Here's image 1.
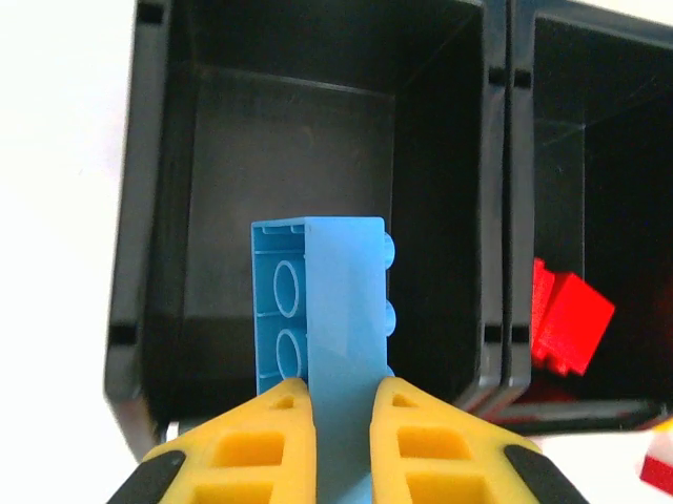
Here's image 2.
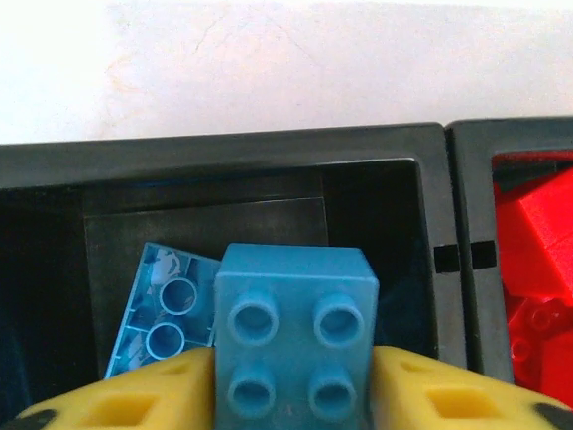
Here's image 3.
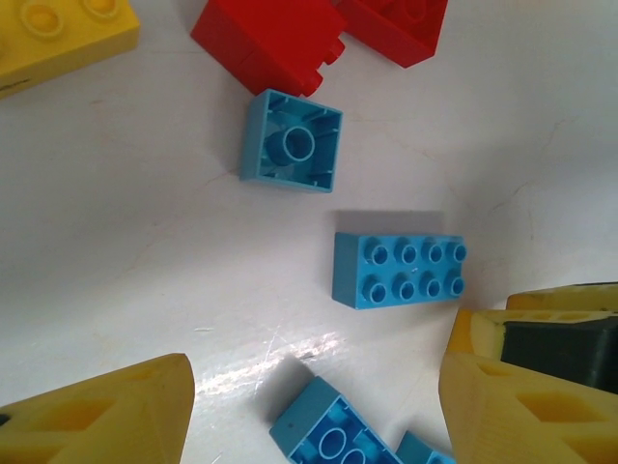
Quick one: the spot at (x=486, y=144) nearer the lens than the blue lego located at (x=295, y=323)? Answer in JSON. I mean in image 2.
{"value": false}
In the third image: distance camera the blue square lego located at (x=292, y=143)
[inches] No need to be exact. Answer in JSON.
{"value_in": 6}
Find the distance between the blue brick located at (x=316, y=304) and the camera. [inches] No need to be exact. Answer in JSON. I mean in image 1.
{"value_in": 3}
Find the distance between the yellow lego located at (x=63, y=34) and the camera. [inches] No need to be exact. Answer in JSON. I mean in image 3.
{"value_in": 4}
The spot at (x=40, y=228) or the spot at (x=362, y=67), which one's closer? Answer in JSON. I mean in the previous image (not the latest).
{"value": "spot at (x=40, y=228)"}
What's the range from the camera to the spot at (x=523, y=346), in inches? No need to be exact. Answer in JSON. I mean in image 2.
{"value_in": 6}
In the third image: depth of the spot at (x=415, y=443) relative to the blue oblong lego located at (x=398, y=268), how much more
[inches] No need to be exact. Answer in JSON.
{"value_in": 1}
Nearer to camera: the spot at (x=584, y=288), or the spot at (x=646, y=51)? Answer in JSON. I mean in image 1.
{"value": "spot at (x=646, y=51)"}
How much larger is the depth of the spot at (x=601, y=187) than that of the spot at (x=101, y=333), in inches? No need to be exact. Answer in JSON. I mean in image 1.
{"value_in": 2}
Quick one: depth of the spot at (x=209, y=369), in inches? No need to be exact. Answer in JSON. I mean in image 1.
{"value_in": 7}
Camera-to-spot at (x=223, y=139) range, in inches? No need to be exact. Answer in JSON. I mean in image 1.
{"value_in": 8}
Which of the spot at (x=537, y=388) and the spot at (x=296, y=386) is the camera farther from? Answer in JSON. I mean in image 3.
{"value": "spot at (x=296, y=386)"}
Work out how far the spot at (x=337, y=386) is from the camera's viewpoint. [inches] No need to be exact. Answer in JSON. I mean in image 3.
{"value_in": 7}
